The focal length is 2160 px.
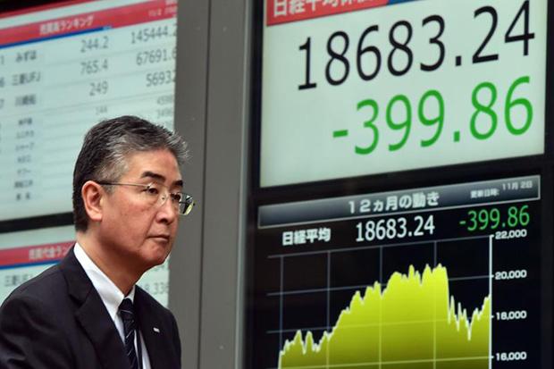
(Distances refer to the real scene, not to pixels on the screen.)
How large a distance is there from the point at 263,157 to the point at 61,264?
3.11 m

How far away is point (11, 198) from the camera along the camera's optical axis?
384 inches

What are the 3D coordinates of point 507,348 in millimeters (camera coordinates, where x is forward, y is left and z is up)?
(7483, -796, -569)

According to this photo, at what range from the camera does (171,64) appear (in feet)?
30.0

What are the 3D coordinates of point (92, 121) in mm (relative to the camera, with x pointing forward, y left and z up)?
(9461, 807, 278)

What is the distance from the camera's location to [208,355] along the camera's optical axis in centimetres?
855

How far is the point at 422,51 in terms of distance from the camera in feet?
26.5

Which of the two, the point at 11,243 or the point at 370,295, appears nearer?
the point at 370,295

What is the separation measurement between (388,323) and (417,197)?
474mm

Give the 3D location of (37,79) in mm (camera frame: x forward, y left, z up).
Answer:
(9742, 1077, 475)

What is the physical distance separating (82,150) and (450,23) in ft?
8.94

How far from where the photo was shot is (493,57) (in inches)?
308

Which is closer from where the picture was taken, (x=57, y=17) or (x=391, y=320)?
(x=391, y=320)

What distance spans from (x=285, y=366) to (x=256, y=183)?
0.78 m

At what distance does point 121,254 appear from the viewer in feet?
18.1

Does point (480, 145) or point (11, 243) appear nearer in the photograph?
point (480, 145)

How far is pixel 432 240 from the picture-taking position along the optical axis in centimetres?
786

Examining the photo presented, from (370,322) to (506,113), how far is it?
3.05ft

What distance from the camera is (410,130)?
805 centimetres

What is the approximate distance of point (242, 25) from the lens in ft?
28.8

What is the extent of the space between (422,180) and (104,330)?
110 inches
